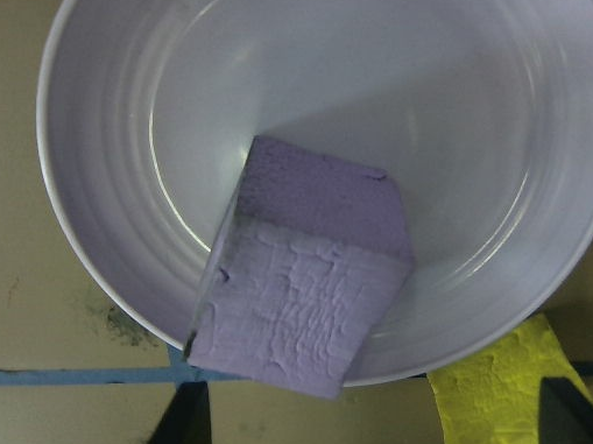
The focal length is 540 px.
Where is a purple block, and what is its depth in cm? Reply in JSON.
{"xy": [316, 261], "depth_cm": 15.9}
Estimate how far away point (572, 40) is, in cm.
17.7
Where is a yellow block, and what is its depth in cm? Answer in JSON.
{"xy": [486, 394], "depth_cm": 23.0}
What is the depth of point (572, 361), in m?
0.265
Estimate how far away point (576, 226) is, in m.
0.203
